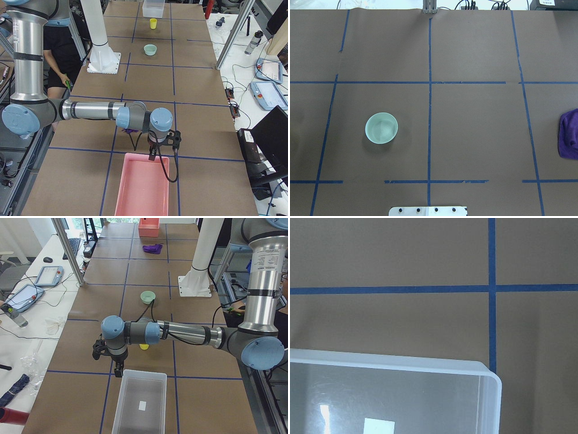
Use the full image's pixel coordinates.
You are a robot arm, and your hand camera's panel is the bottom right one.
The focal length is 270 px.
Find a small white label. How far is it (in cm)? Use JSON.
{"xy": [378, 430], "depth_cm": 39.8}
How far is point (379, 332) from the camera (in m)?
0.40
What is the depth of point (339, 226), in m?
0.40
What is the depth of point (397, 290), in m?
0.40
